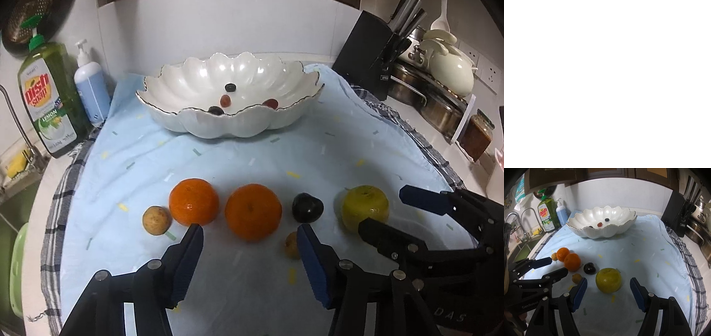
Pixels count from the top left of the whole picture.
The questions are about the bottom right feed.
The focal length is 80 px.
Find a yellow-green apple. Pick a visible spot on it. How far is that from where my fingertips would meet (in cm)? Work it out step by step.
Where the fingertips would meet: pixel (609, 279), depth ≈ 12.9 cm
Yellow-green apple: pixel (607, 278), depth ≈ 12.7 cm
Ahead = object depth - fingertip depth = 12.7 - 12.9 = -0.2 cm
Right of the fingertips ≈ -0.3 cm
Down from the fingertips ≈ -0.2 cm
Straight-line distance = √(ahead² + right² + down²) = √((-0.2)² + (-0.3)² + (-0.2)²) = 0.4 cm
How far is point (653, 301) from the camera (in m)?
0.06
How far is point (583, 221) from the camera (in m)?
0.36
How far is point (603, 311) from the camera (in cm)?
12.1
